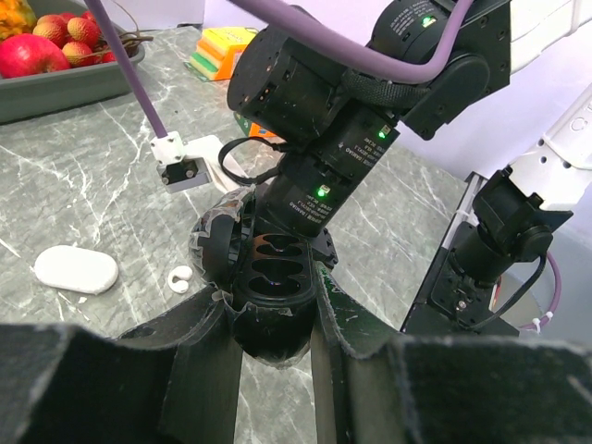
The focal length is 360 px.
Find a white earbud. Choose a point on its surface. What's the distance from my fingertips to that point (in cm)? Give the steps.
Where the fingertips would meet: pixel (280, 267), depth ≈ 14.9 cm
White earbud: pixel (178, 279), depth ≈ 36.0 cm
Ahead = object depth - fingertip depth = 36.0 - 14.9 = 21.1 cm
Right of the fingertips ≈ -11.0 cm
Down from the fingertips ≈ 3.8 cm
Straight-line distance = sqrt(ahead^2 + right^2 + down^2) = sqrt(21.1^2 + (-11.0)^2 + 3.8^2) = 24.1 cm
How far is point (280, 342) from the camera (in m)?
0.095
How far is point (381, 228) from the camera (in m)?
0.511
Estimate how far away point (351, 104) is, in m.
0.234
